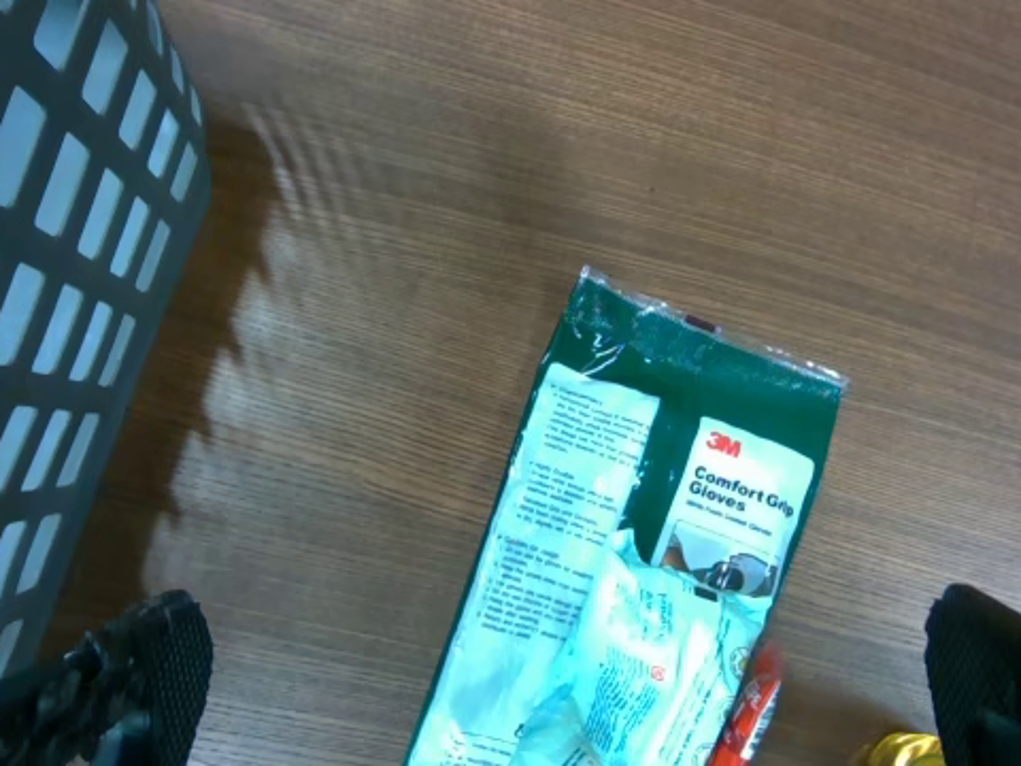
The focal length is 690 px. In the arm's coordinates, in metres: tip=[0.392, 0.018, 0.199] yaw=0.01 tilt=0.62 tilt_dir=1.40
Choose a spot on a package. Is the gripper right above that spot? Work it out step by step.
Package: pixel (668, 450)
Where the gripper would land: (508, 534)
Error right in the picture ≈ 0.068 m
Error up in the picture ≈ 0.035 m
Picture right, in the arm's axes = (cos(yaw), sin(yaw)) = (cos(0.01), sin(0.01)) = (1.000, 0.010)
Picture up, in the arm's axes = (-sin(yaw), cos(yaw)) = (-0.010, 1.000)
Move = error right * picture right + error up * picture up = 0.068 * (1.000, 0.010) + 0.035 * (-0.010, 1.000) = (0.068, 0.036) m
Goal = tip + move = (0.392, 0.018) + (0.068, 0.036) = (0.460, 0.054) m
Length of the move = sqrt(0.068^2 + 0.036^2) = 0.077 m
Lined up (within 0.02 m)? 0.077 >= 0.02, so no
